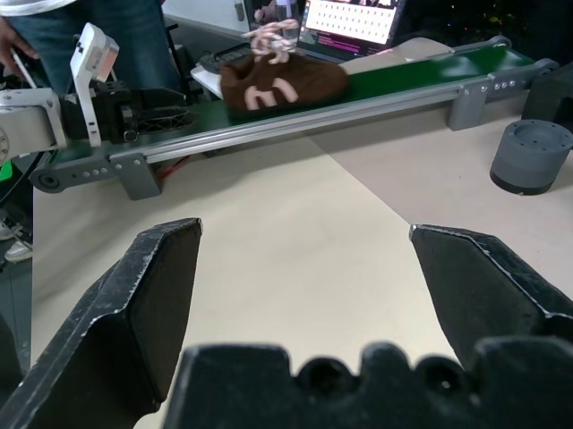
[request] From the camera, how far is the surface at [146, 379], in cm? Roughly is fine. Just the number.
[reply] 6
[request] What is the direct line distance between the surface at [107, 348] and the surface at [32, 144], in cm? Roughly is fine. Just the number.
[reply] 36
[request] What distance separates the surface at [267, 97] from the camera, in cm? Roughly is fine. Just the number.
[reply] 41
[request] In this picture, how far from the camera is the surface at [457, 115], in cm? Roughly is fine. Just the number.
[reply] 45
[request] Quick one: depth of the surface at [107, 348], in cm? Roughly is fine. Just the number.
[reply] 6
[request] How do the surface at [172, 189] and the surface at [32, 144] compare, which is closer to the camera?
[reply] surface at [32, 144]
[request] Judging from the image, how far is the surface at [457, 115] from the surface at [172, 189], in cm? Roughly is fine. Just the number.
[reply] 38
